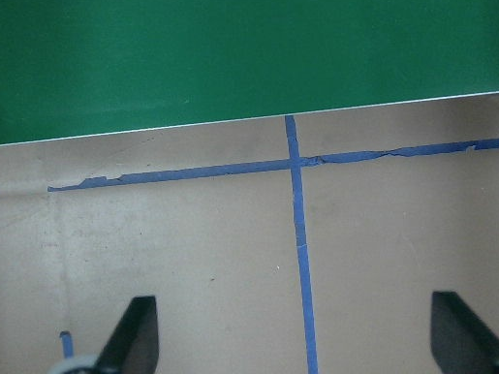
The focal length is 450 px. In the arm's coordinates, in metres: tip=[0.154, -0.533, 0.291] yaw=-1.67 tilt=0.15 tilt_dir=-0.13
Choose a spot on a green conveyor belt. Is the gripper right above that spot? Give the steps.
Green conveyor belt: at (421, 11)
Where the gripper would land: (270, 210)
Offset right in the image ≈ 0.128 m
Offset up in the image ≈ 0.175 m
Image right, in the arm's axes = (cos(yaw), sin(yaw)) = (cos(-1.67), sin(-1.67)) = (-0.099, -0.995)
Image up, in the arm's axes = (-sin(yaw), cos(yaw)) = (0.995, -0.099)
Move = offset right × image right + offset up × image up = 0.128 × (-0.099, -0.995) + 0.175 × (0.995, -0.099) = (0.161, -0.145) m
Target = tip + move = (0.154, -0.533) + (0.161, -0.145) = (0.315, -0.678) m
Distance to move = √(0.161² + (-0.145)²) = 0.217 m
Lined up (within 0.02 m)? 0.217 ≥ 0.02, so no
